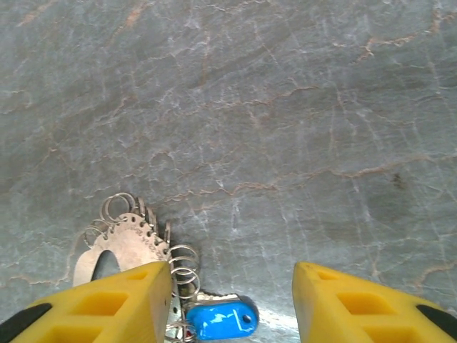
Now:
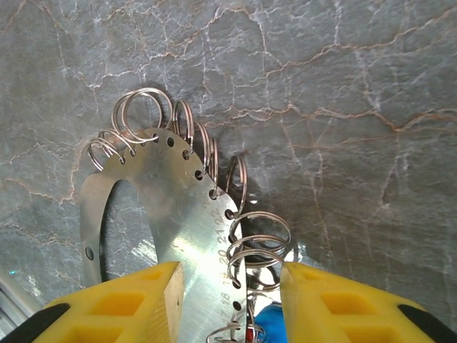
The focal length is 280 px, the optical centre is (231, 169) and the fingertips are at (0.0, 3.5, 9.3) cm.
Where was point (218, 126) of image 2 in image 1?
[158, 207]
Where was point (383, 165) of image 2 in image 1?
[229, 210]
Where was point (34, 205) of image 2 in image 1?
[33, 293]
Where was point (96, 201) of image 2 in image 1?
[86, 271]
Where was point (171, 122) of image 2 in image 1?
[134, 209]
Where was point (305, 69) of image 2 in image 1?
[192, 174]
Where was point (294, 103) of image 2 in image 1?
[191, 190]
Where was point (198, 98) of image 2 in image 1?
[148, 194]
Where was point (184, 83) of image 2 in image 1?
[140, 188]
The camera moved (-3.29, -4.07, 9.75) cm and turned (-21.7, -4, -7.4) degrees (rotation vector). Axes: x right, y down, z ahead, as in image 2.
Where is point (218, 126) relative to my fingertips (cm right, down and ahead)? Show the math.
Match in image 1: (158, 207)
Lens distortion: small
Without the rotation = (158, 207) rotated by (21.7, 4, 7.4) degrees = (180, 91)
Shift in x = 180 - 218 = -38 px
Pixels from centre = 180 - 231 = -51 px
Depth = (focal length × move right - pixels from centre × move ahead) / shift = (280 × (-3.29) - (-51) × 9.75) / (-38) = (-921.2 - (-497.25)) / (-38) = -423.95 / (-38) = 11.2 cm
Right of the camera = (x - centre x) × depth / focal length = (218 - 231) × 11.2 / 280 = -0.5 cm
Down from the camera = (y - centre y) × depth / focal length = (126 - 169) × 11.2 / 280 = -1.7 cm
Offset = (right, down, depth) - fingertips = (-0.5, -1.7, 11.2) - (0.0, 3.5, 9.3) = (-0.5, -5.2, 1.9) cm
Between the fingers? no
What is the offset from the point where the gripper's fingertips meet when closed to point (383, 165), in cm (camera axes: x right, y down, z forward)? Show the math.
Match in image 1: (229, 210)
Lens distortion: small
Without the rotation = (229, 210) rotated by (21.7, 4, 7.4) degrees = (251, 103)
Shift in x = 251 - 383 = -132 px
Pixels from centre = 251 - 231 = 20 px
Depth = (focal length × move right - pixels from centre × move ahead) / shift = (280 × (-3.29) - 20 × 9.75) / (-132) = (-921.2 - 195) / (-132) = -1116.2 / (-132) = 8.5 cm
Right of the camera = (x - centre x) × depth / focal length = (383 - 231) × 8.5 / 280 = 4.6 cm
Down from the camera = (y - centre y) × depth / focal length = (165 - 169) × 8.5 / 280 = -0.1 cm
Offset = (right, down, depth) - fingertips = (4.6, -0.1, 8.5) - (0.0, 3.5, 9.3) = (4.6, -3.6, -0.8) cm
Between the fingers? no
